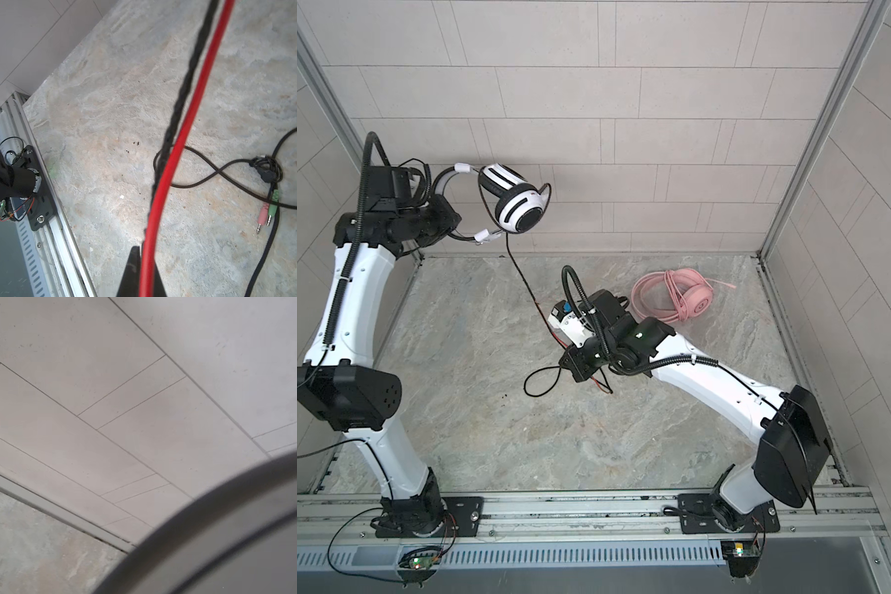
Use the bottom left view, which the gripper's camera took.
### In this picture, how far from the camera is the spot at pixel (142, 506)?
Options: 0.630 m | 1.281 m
0.630 m

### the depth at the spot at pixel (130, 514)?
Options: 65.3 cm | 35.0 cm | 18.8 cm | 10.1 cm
65.3 cm

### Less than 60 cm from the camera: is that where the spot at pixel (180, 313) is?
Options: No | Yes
Yes

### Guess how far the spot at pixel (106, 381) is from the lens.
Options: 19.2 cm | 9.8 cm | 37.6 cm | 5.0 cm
37.6 cm

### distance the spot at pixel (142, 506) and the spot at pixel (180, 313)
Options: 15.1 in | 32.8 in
15.1 in

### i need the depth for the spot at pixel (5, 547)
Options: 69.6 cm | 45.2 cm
45.2 cm

